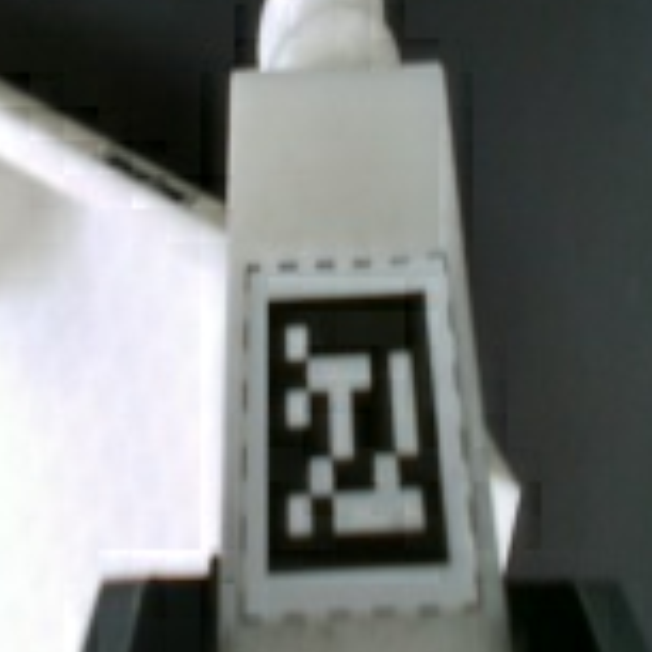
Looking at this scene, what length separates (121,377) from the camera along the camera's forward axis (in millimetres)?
190

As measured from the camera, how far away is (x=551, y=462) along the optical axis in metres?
0.199

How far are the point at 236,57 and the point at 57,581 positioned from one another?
9.9 cm

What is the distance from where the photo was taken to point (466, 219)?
0.191m

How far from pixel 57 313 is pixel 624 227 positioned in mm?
160

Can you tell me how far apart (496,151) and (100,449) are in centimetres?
12.2

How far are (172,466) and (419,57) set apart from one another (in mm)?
96

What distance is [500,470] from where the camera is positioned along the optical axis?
0.554 ft

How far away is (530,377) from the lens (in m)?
0.196

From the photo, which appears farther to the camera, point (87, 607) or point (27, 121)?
point (87, 607)

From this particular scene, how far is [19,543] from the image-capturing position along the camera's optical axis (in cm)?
19.4

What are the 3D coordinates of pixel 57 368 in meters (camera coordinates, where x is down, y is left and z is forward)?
(0.007, 0.076, 0.189)

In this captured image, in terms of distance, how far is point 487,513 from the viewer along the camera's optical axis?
0.238ft

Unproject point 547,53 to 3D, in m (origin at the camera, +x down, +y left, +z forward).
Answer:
(-0.043, -0.061, 0.187)

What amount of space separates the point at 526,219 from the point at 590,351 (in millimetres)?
29

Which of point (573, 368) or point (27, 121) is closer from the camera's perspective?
point (27, 121)

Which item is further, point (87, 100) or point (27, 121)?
point (87, 100)

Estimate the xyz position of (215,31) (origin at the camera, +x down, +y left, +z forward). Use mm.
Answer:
(-46, 31, 183)

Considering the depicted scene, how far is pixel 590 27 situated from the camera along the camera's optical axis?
18.6 centimetres

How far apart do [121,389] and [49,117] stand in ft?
0.153

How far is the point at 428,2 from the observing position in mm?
184
